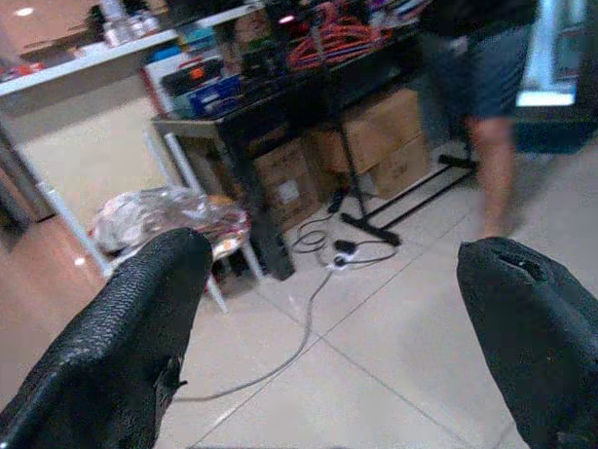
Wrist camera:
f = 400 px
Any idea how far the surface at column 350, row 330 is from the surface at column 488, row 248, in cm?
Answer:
approximately 118.0 cm
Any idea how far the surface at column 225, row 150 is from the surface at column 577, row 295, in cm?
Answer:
approximately 128.5 cm
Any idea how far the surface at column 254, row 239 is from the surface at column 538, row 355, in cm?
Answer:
approximately 146.5 cm
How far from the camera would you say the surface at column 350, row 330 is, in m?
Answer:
approximately 1.221 m
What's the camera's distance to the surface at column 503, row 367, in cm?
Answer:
approximately 8.9 cm
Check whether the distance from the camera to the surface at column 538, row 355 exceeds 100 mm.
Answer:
nope
